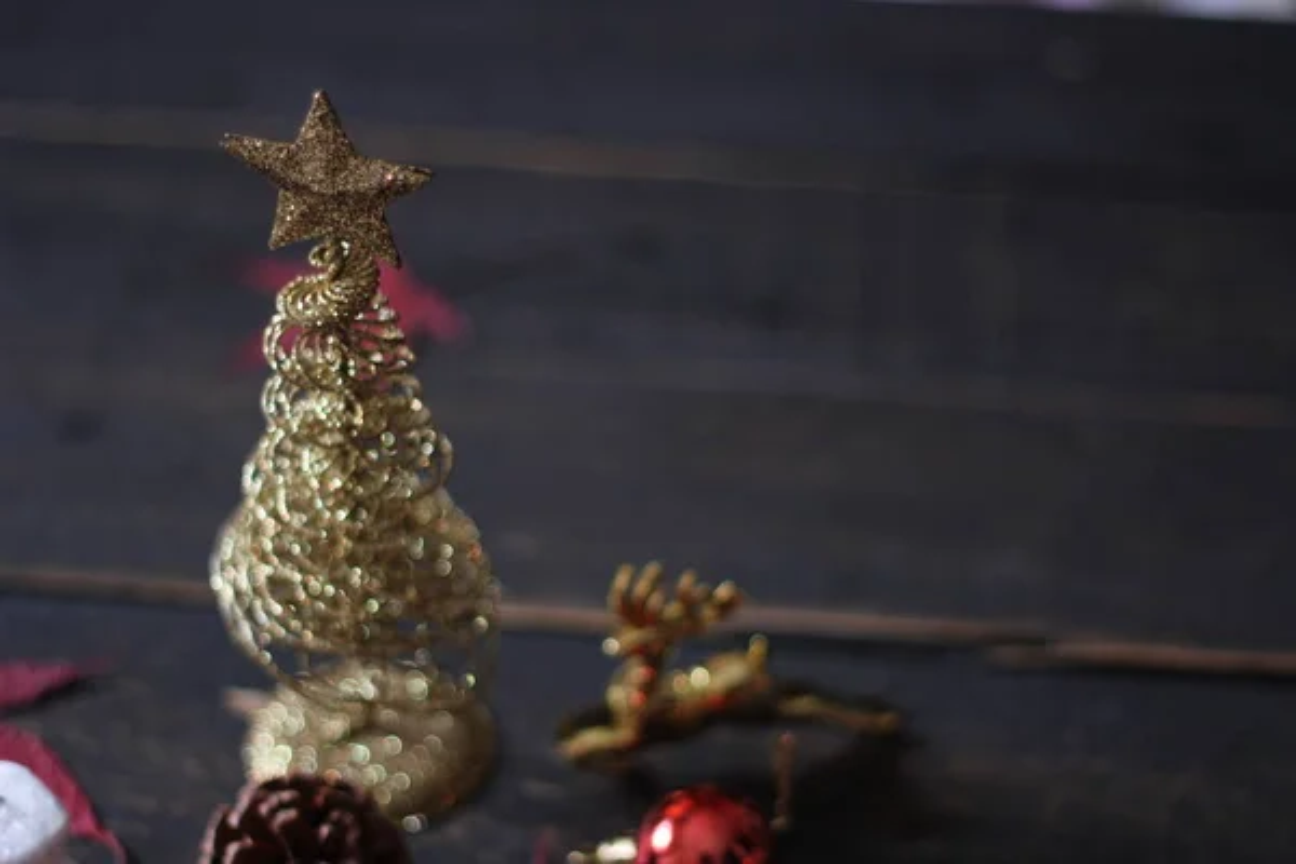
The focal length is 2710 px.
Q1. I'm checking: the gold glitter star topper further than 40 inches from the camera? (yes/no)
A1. no

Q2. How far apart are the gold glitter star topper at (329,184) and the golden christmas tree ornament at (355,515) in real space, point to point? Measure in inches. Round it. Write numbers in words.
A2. three inches

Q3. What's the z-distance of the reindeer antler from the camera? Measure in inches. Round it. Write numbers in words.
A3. twenty-four inches

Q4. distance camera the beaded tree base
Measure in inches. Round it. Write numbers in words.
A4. twenty-five inches

